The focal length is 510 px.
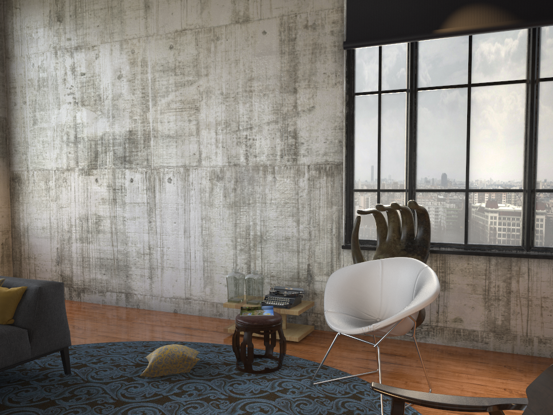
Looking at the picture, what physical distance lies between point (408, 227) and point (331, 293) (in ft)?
3.76

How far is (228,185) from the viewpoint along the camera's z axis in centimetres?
608

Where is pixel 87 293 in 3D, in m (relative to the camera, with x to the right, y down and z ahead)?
(-2.65, 1.20, 7.07)

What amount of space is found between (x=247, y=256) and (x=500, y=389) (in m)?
3.05

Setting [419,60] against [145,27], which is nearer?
[419,60]

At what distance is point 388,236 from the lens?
4897 millimetres

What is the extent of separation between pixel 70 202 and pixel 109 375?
352 centimetres

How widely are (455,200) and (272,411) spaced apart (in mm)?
2836

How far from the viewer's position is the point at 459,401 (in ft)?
8.27

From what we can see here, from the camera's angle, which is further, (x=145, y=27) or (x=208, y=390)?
(x=145, y=27)

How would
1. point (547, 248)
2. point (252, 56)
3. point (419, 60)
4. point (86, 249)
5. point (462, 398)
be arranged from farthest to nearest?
point (86, 249)
point (252, 56)
point (419, 60)
point (547, 248)
point (462, 398)

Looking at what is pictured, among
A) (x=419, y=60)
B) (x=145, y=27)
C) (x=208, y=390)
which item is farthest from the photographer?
(x=145, y=27)

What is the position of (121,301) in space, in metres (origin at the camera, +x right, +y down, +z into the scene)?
(-2.09, 1.28, 6.83)

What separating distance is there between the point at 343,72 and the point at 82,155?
378cm

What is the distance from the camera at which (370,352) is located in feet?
16.1

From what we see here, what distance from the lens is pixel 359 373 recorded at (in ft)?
14.3

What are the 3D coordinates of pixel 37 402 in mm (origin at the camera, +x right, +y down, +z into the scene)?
(-1796, 1463, 3781)

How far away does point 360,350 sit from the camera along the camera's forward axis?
16.3 feet

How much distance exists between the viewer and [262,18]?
5.81 metres

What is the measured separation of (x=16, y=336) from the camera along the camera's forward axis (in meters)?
3.88

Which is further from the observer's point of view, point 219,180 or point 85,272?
point 85,272

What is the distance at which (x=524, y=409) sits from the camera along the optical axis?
242 cm

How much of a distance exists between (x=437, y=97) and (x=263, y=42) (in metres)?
2.05
